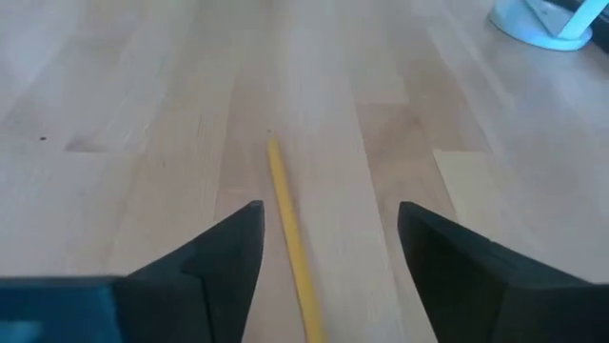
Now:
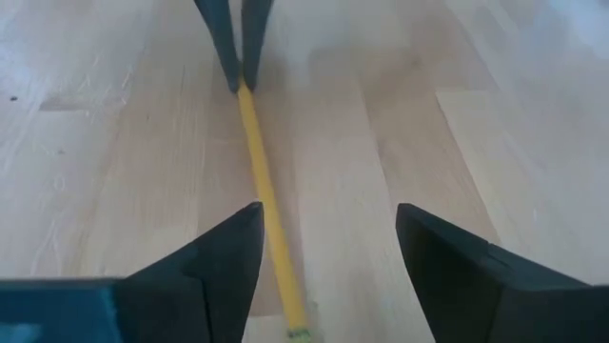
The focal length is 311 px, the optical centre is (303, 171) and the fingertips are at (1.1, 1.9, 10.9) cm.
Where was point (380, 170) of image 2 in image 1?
[379, 222]
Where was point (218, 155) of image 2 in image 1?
[228, 202]
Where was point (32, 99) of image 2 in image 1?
[59, 140]
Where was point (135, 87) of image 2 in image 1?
[154, 134]
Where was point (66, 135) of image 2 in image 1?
[88, 175]
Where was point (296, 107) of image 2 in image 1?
[302, 159]
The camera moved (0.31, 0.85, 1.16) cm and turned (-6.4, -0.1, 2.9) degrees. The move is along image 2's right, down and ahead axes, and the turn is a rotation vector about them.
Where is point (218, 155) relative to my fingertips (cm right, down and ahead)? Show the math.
Match in image 1: (228, 202)
Lens distortion: small
With the camera's turn undone = (228, 202) rotated by (6.4, 0.1, -2.9) degrees = (230, 171)
Parallax in y = 171 - 155 = 16 px
Pixels from centre = 171 - 171 = 0 px
Depth = (focal length × move down - pixels from centre × move ahead) / parallax = (311 × 0.85 - 0 × 1.16) / 16 = (264.35 - 0) / 16 = 264.35 / 16 = 16.5 cm
Right of the camera = (x - centre x) × depth / focal length = (218 - 303) × 16.5 / 311 = -4.5 cm
Down from the camera = (y - centre y) × depth / focal length = (155 - 171) × 16.5 / 311 = -0.8 cm
Offset = (right, down, depth) - fingertips = (-4.5, -0.8, 16.5) - (1.1, 1.9, 10.9) = (-5.6, -2.7, 5.6) cm
Is that point where the fingertips would close? no
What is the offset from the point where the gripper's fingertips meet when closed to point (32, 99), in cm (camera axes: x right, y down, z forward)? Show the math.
Match in image 1: (59, 140)
Lens distortion: small
With the camera's turn undone = (59, 140) rotated by (6.4, 0.1, -2.9) degrees = (54, 117)
Parallax in x = 54 - 32 = 22 px
Pixels from centre = 54 - 303 = -249 px
Depth = (focal length × move right - pixels from centre × move ahead) / parallax = (311 × 0.31 - (-249) × 1.16) / 22 = (96.41 - (-288.84)) / 22 = 385.25 / 22 = 17.5 cm
Right of the camera ≈ -15.4 cm
Down from the camera ≈ -4.1 cm
Offset = (right, down, depth) - fingertips = (-15.4, -4.1, 17.5) - (1.1, 1.9, 10.9) = (-16.5, -6.0, 6.6) cm
Is that point where the fingertips would close? no
